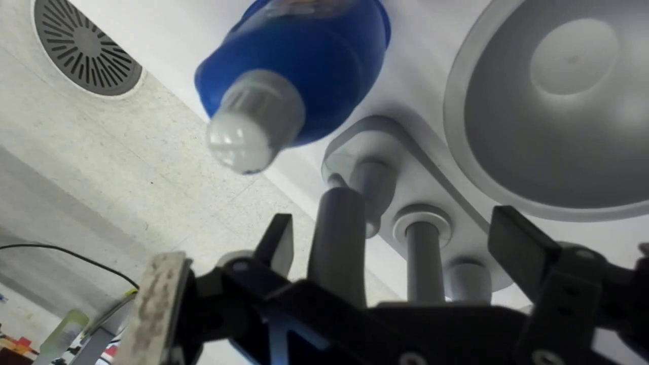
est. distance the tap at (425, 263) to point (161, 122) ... 87.8 cm
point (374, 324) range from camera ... 7.9 cm
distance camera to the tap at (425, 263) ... 20.8 cm
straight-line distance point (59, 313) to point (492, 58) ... 194.7 cm
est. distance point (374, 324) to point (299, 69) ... 7.9 cm
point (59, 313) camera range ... 158.4 cm
